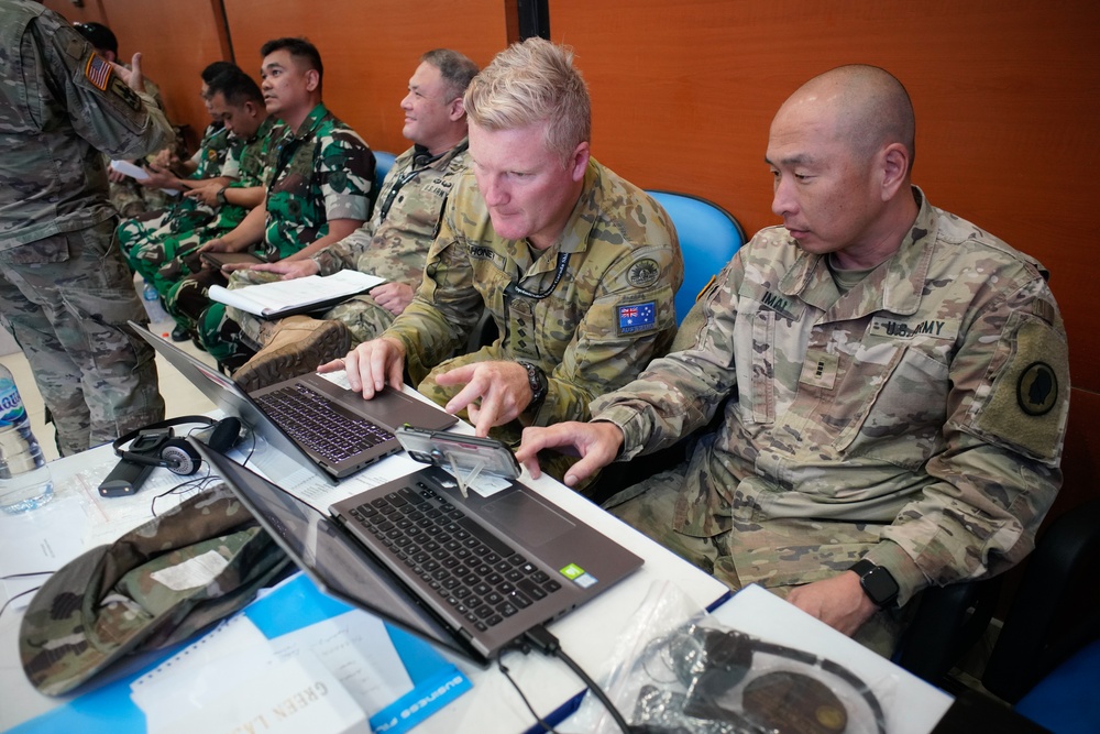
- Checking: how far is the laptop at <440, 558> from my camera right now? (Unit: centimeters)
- 90.8 cm
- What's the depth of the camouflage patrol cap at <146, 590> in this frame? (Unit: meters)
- 0.872 m
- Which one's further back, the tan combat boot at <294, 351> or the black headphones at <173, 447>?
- The tan combat boot
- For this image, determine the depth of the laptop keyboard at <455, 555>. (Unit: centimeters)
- 91.4 cm
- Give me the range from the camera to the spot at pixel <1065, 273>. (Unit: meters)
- 1.473 m
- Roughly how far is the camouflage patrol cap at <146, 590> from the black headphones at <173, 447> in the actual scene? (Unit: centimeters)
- 31.5 cm
